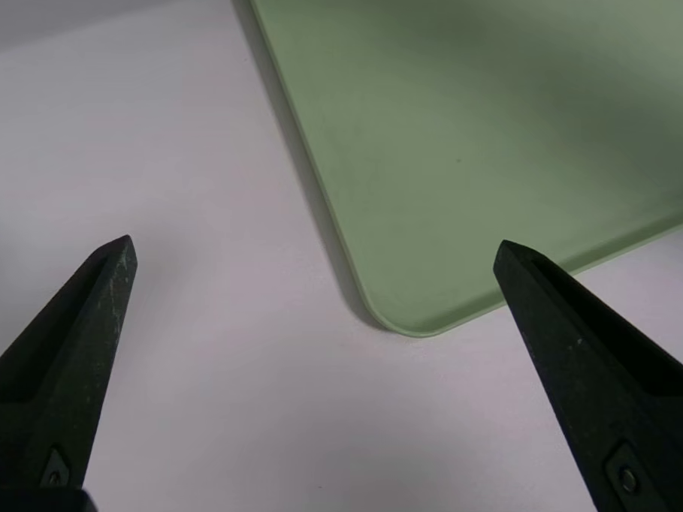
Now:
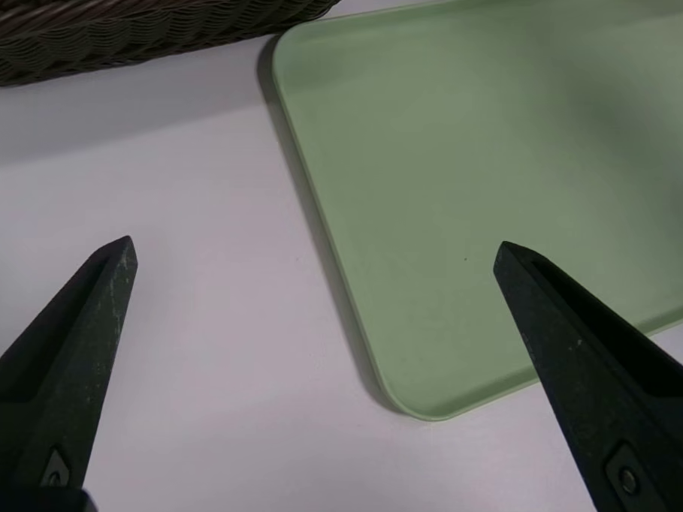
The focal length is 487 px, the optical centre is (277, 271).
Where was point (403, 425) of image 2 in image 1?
[391, 343]
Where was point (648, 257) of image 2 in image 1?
[656, 154]
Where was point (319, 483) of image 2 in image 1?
[303, 406]
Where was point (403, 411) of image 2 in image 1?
[389, 328]
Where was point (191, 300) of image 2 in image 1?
[156, 221]
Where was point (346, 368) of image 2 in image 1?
[328, 287]
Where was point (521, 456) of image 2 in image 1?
[513, 369]
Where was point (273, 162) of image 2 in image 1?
[239, 61]
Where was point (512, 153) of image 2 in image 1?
[509, 41]
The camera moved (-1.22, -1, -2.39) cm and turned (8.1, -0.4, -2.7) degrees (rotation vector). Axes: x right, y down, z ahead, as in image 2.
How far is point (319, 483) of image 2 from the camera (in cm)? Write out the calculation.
In image 1: (303, 406)
Lens distortion: small
With the camera's turn undone = (303, 406) rotated by (-8.1, 0.4, 2.7) degrees = (299, 485)
Disparity in x = 299 - 319 = -20 px
Pixels from centre = 299 - 277 = 22 px
Depth = (focal length * move right - pixels from centre * move ahead) / disparity = (487 * (-1.22) - 22 * (-2.39)) / (-20) = (-594.14 - (-52.58)) / (-20) = -541.56 / (-20) = 27.1 cm
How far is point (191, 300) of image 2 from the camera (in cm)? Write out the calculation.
In image 1: (156, 221)
Lens distortion: small
With the camera's turn undone = (156, 221) rotated by (-8.1, 0.4, 2.7) degrees = (161, 285)
Disparity in x = 161 - 191 = -30 px
Pixels from centre = 161 - 277 = -116 px
Depth = (focal length * move right - pixels from centre * move ahead) / disparity = (487 * (-1.22) - (-116) * (-2.39)) / (-30) = (-594.14 - 277.24) / (-30) = -871.38 / (-30) = 29.0 cm
